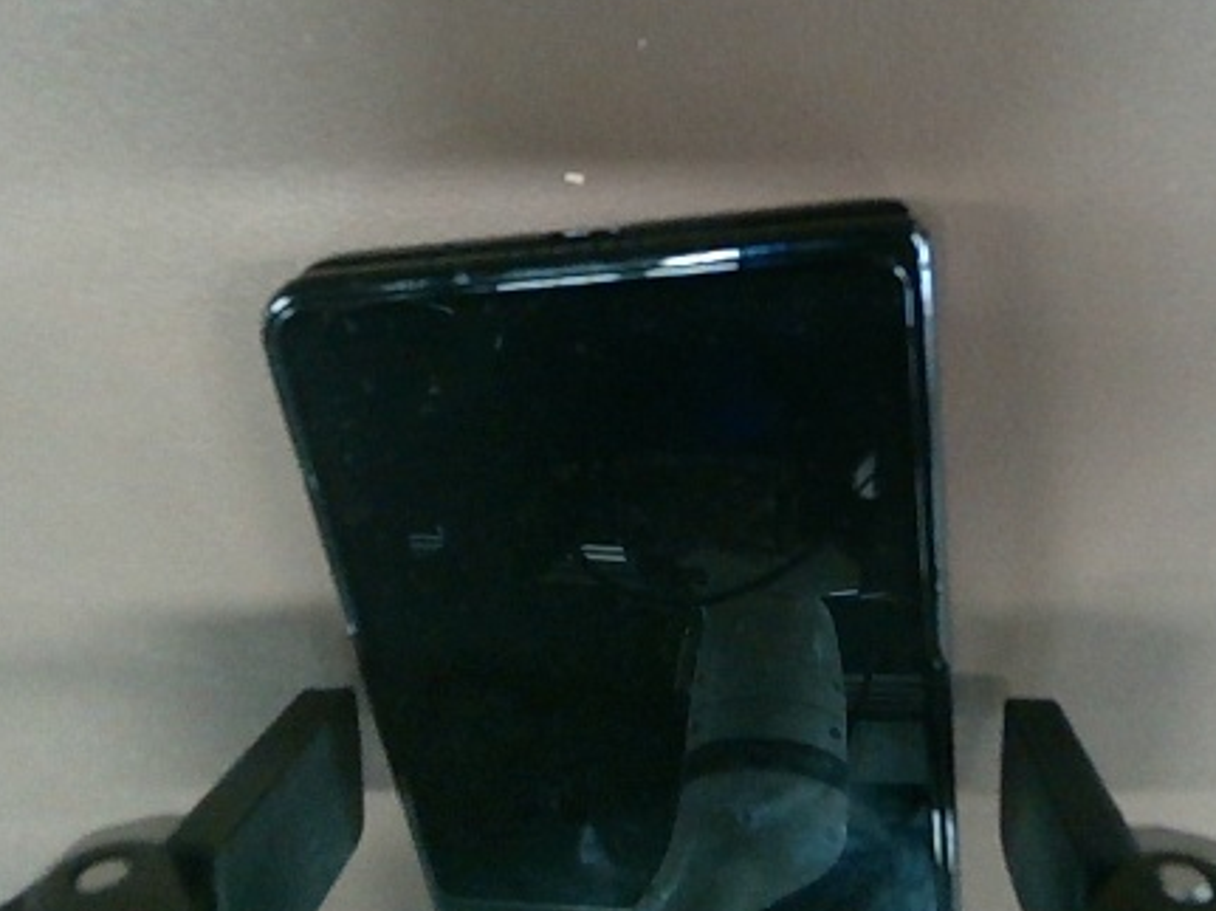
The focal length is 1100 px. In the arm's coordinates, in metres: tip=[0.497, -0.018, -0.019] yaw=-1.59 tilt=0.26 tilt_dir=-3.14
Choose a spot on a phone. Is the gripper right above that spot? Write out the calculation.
Phone: pixel (630, 579)
Going straight down, the gripper lands at: (691, 723)
Offset right in the picture ≈ -0.004 m
Offset up in the picture ≈ 0.043 m
Picture right, in the arm's axes = (cos(yaw), sin(yaw)) = (cos(-1.59), sin(-1.59)) = (-0.019, -1.000)
Picture up, in the arm's axes = (-sin(yaw), cos(yaw)) = (1.000, -0.019)
Move = offset right · picture right + offset up · picture up = -0.004 · (-0.019, -1.000) + 0.043 · (1.000, -0.019) = (0.043, 0.003) m
Goal = tip + move = (0.497, -0.018) + (0.043, 0.003) = (0.540, -0.015) m
Distance to move = √(0.043² + 0.003²) = 0.043 m
Lined up (within 0.02 m)? 0.043 ≥ 0.02, so no
